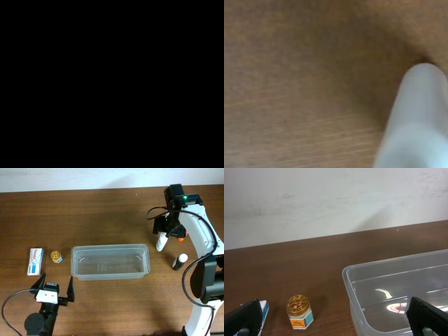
Q1. how far away is point <429, 140> from the camera in this shot
A1. 10.0 centimetres

Q2. For point <419, 43> and point <256, 153>, which is farther from the camera?
A2. point <256, 153>

Q3. Can you tell if point <251, 41> is more than 30 centimetres away from the camera? Yes or no?
A3. no

Q4. What's the camera depth reading for point <288, 42>?
A4. 19.6 centimetres

Q5. Find the distance between point <428, 40> and the camera.
A5. 17.6 centimetres

Q6. distance camera point <432, 10>
A6. 17.2 centimetres

